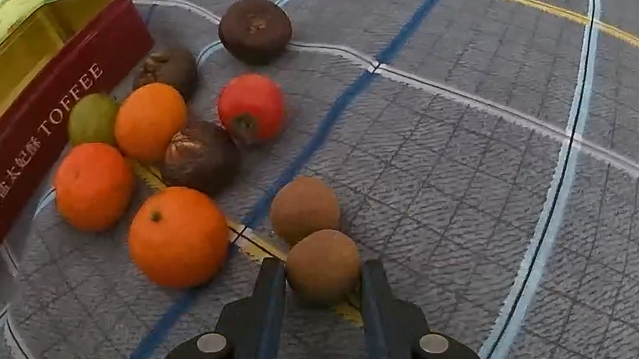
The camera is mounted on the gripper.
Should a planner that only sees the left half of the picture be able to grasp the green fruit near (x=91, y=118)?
Yes.

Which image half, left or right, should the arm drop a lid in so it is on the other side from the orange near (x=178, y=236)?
Right.

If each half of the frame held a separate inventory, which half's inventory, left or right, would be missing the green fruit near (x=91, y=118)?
Right.

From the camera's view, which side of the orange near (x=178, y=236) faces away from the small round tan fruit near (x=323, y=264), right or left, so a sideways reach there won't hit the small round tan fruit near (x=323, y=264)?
Left.

